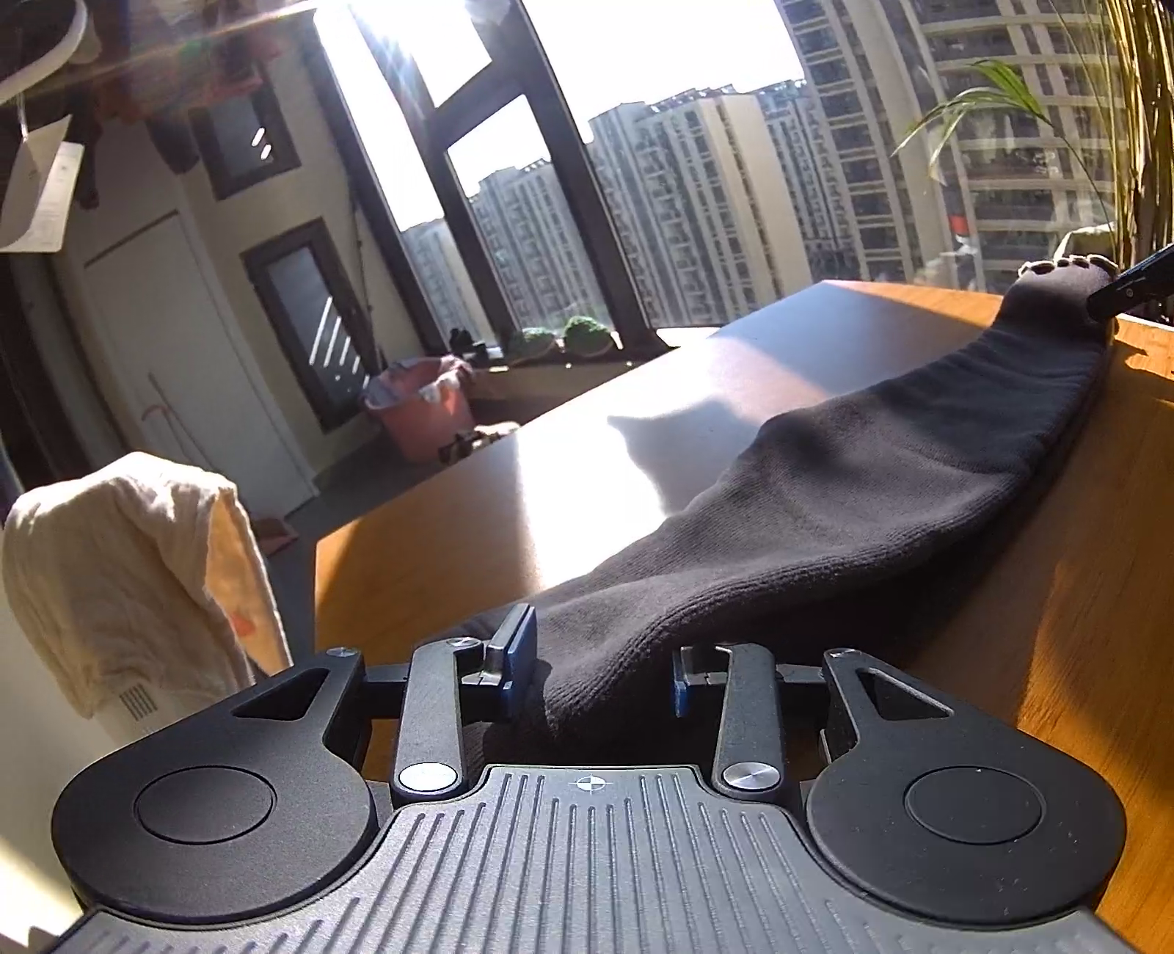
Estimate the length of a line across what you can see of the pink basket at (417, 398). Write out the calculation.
Actual span ≈ 42.5 cm
Edges: (387, 432), (468, 367)
Apparent span = √((468 - 387)² + (432 - 367)²) = 104 px
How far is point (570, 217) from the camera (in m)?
1.624
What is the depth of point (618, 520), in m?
0.288
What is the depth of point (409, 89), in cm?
157.9
